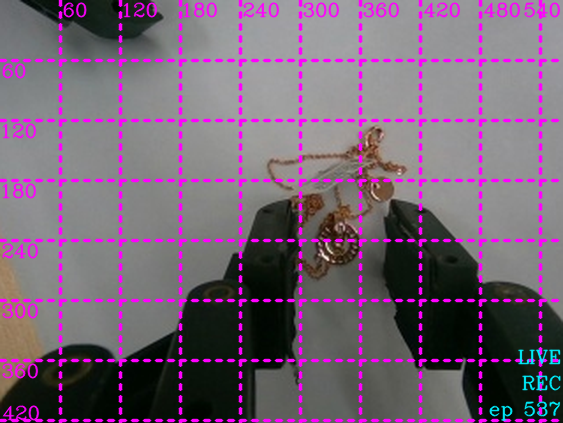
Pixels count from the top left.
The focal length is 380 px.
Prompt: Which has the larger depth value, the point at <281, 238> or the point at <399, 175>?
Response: the point at <399, 175>

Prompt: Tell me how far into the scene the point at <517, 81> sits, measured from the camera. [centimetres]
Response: 11 centimeters

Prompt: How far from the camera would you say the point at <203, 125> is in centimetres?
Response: 12 centimeters

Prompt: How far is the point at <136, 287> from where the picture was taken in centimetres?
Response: 12 centimeters

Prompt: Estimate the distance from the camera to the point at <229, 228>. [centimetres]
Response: 12 centimeters

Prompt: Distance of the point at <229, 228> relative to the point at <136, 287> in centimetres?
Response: 3 centimeters

